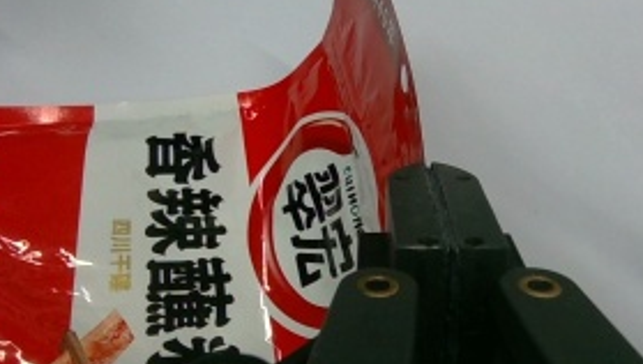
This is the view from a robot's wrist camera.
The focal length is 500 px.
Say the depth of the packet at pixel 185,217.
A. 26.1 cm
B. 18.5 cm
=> B
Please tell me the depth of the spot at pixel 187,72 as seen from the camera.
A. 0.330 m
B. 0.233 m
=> B
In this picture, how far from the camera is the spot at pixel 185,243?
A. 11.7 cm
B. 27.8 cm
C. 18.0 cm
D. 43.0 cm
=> C
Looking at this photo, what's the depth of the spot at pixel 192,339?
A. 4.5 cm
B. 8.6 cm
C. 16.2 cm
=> C
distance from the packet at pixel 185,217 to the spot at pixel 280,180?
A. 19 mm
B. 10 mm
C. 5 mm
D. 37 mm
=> D
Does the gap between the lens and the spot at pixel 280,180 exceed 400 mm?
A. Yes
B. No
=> B
